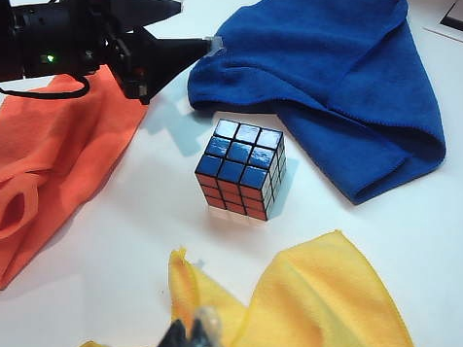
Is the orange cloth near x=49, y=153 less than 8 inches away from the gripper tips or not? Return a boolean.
false
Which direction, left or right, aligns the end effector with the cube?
right
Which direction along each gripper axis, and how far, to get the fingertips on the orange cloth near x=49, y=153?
6.5 inches to the left; 5.1 inches down; 11.2 inches forward
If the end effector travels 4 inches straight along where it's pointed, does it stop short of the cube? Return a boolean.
true
